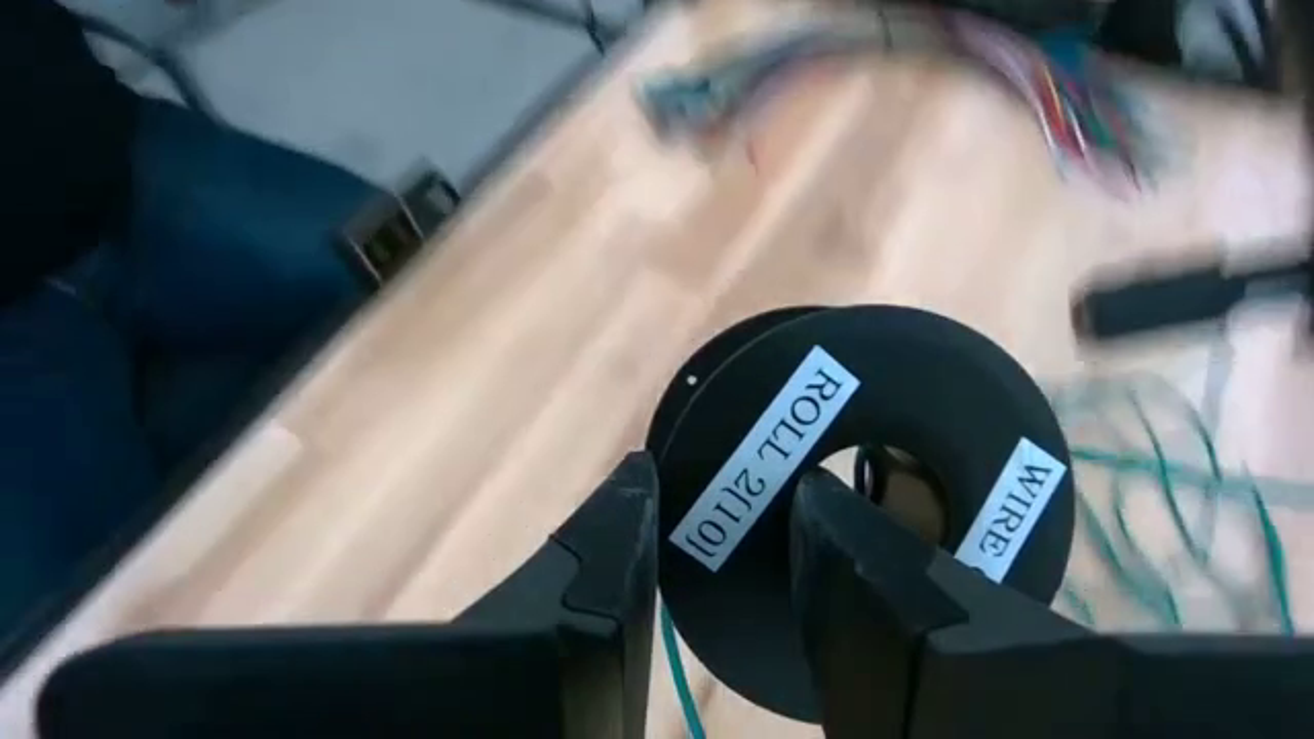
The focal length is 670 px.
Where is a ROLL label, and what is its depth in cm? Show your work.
Pixel: (742, 491)
Endpoints: (692, 555), (839, 363)
Size in the image = √((839 - 692)² + (555 - 363)²) = 242 px
True size ≈ 3.7 cm
Distance = focal length · true size / size in the image = 670 · 3.7 / 242 = 10.2 cm
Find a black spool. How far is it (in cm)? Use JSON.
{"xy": [947, 403], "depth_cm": 10.6}
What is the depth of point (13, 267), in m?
0.605
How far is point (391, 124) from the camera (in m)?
1.705
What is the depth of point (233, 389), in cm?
71.5
